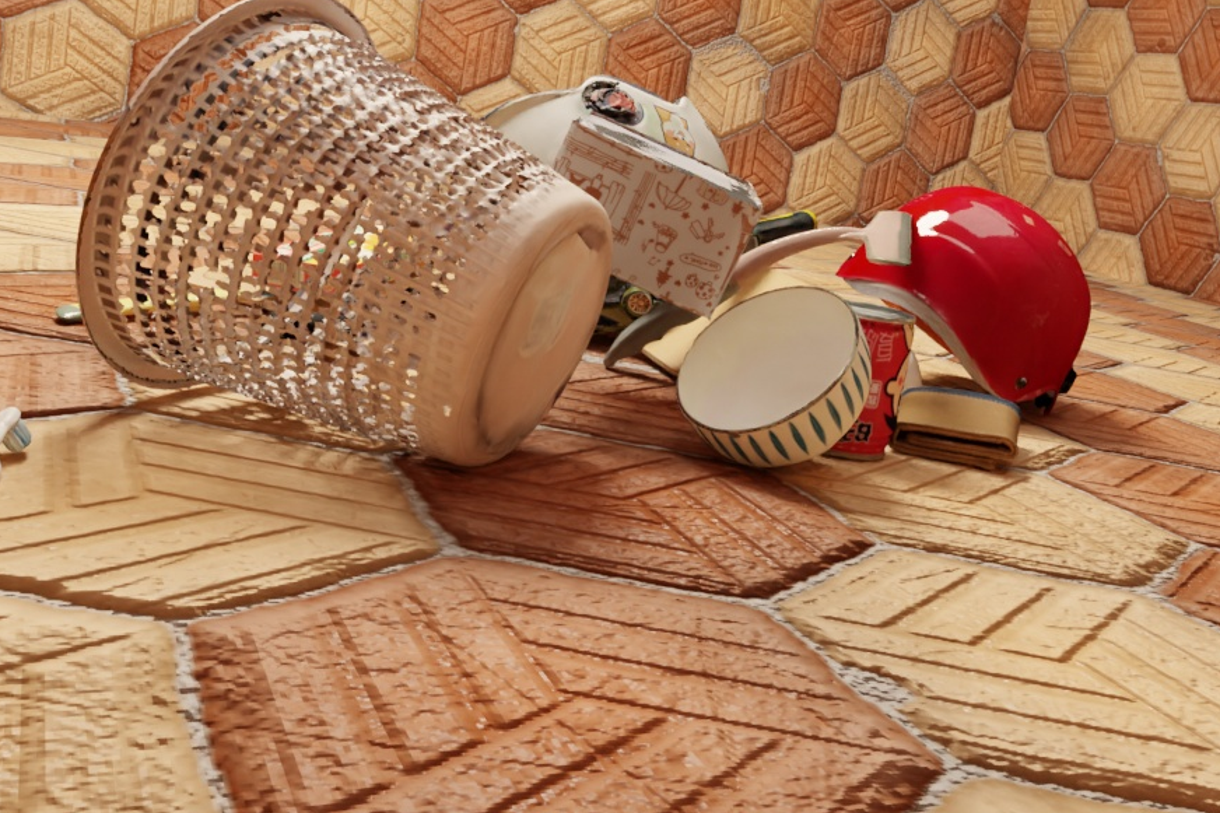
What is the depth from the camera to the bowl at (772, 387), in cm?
76.3
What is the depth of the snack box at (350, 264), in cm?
101.3
